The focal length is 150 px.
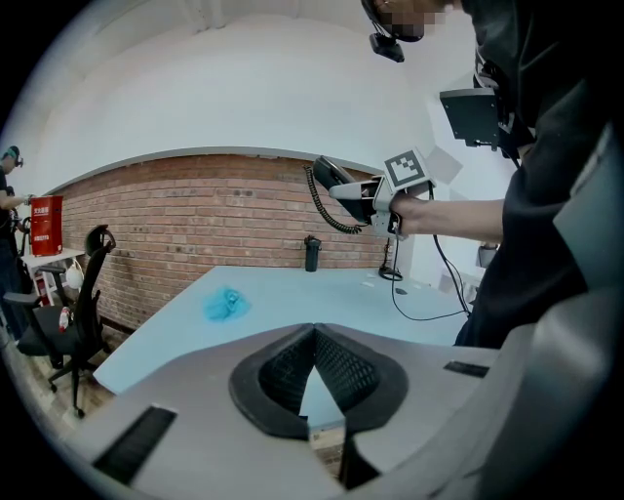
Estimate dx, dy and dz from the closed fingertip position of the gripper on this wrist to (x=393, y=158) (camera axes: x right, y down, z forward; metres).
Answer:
(0.126, -0.202, 0.093)

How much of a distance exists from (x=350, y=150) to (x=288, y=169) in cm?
38.3

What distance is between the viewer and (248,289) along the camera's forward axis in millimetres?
566

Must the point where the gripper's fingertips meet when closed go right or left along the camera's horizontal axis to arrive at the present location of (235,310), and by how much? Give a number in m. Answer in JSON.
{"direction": "left", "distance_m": 0.237}

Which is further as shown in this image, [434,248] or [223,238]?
[434,248]

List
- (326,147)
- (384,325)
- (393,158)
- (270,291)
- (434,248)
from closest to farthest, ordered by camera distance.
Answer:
(393,158) < (384,325) < (270,291) < (326,147) < (434,248)

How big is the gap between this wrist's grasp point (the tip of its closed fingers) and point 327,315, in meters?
0.367

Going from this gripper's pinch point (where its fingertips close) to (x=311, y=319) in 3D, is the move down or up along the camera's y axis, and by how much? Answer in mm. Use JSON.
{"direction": "down", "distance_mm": 158}

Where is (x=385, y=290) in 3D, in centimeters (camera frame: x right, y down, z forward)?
(35.3, 20.0, 65.1)

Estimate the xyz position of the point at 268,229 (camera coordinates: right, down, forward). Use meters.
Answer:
(-0.258, -0.113, 0.853)

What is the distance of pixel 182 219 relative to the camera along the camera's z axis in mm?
720

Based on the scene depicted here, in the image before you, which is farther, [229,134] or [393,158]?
[229,134]

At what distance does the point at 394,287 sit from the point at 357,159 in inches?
29.08

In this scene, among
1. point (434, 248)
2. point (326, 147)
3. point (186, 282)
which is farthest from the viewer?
point (434, 248)

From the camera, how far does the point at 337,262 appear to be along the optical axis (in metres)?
0.986

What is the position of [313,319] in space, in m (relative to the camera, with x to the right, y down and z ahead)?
(0.004, 0.212, 0.415)

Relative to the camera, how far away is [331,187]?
0.295 meters

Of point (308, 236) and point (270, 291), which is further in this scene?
point (308, 236)

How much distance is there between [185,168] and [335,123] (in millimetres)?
941

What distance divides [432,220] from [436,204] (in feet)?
0.091

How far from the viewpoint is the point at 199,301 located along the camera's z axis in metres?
0.418

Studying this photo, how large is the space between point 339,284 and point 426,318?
40.2 centimetres

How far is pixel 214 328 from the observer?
12.47 inches

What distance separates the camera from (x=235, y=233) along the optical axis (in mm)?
812

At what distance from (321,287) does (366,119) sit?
1042mm

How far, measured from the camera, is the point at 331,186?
310mm

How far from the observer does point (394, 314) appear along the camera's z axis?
0.447 metres
